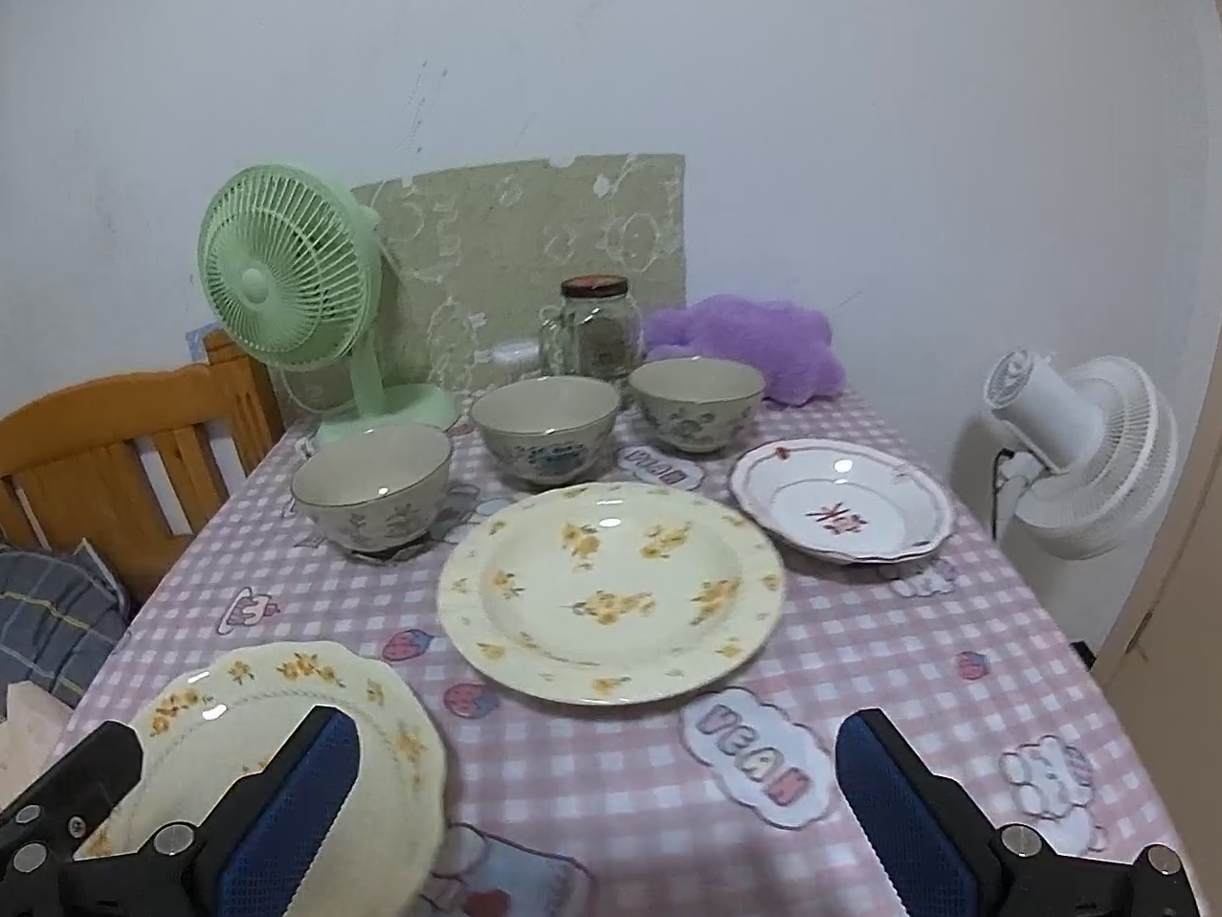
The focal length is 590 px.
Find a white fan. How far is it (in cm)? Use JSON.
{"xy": [1079, 457], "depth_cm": 54.3}
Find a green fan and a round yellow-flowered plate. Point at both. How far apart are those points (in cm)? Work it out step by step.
Green fan: pixel (290, 294), depth ≈ 43.6 cm
Round yellow-flowered plate: pixel (611, 589), depth ≈ 38.1 cm
Gap across the image ≈ 37.5 cm
Depth gap = 43.6 - 38.1 = 5.5 cm
Distance = √(gap across the image² + depth gap²) = √(37.5² + 5.5²) = 37.9 cm
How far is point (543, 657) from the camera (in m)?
0.300
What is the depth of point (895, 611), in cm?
35.0
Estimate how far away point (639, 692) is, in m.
0.273
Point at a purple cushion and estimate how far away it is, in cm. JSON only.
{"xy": [745, 346], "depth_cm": 59.9}
